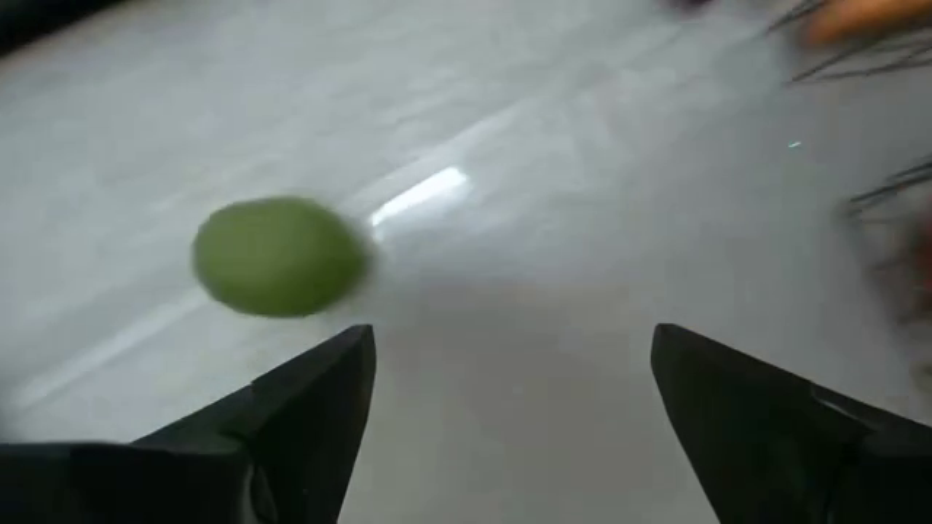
[request] Listing them left to right as the camera sees them, which should I name first, the carrot or the round green lime?
A) the carrot
B) the round green lime
[reply] B
[request] If this image were shown on a transparent display and viewed from its back, is the round green lime to the right or left of the carrot?
A) right
B) left
[reply] A
